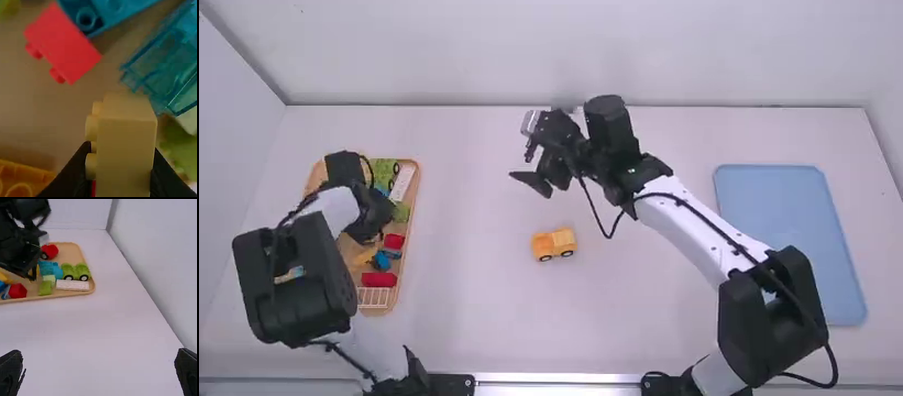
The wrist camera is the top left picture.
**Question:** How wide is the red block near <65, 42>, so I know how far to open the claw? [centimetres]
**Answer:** I'd say 1.7 cm.

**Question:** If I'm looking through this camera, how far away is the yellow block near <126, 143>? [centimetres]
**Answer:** About 6.1 cm.

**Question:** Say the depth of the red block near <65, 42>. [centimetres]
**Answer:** Maybe 7.6 cm.

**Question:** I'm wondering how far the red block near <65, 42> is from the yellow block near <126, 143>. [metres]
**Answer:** They're about 0.045 m apart.

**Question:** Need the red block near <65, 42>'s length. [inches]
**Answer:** around 1.1 in

